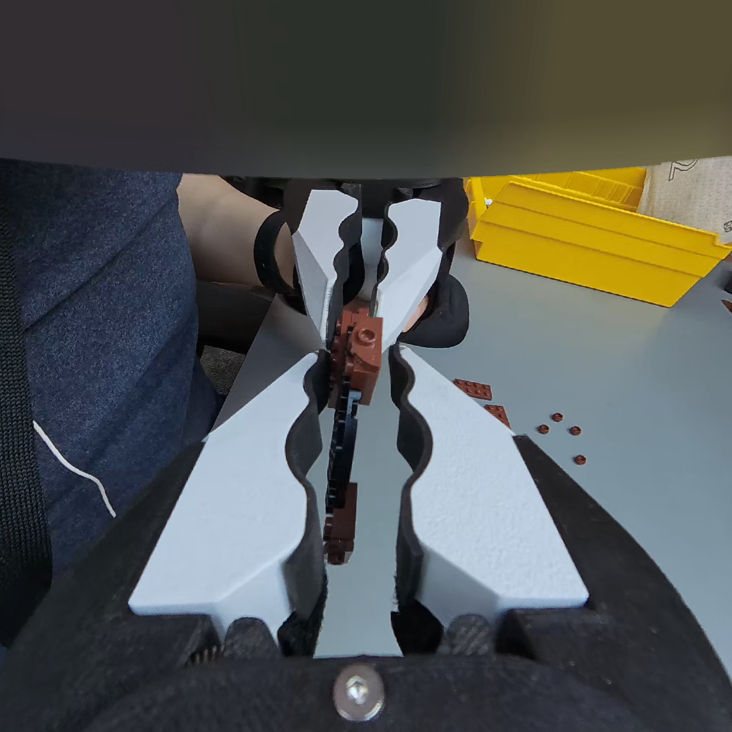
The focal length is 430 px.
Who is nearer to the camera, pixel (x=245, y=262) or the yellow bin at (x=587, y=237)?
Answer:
That would be pixel (x=245, y=262).
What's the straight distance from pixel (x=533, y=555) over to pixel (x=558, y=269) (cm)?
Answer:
It comes to 54.7cm.
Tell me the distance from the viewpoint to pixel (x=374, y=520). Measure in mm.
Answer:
Depth: 268mm.
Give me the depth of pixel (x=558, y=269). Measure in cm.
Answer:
Depth: 54.9cm.
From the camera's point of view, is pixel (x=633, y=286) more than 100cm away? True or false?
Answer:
false
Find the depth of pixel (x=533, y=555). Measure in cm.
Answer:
Pixel (x=533, y=555) sits about 6.8cm away.
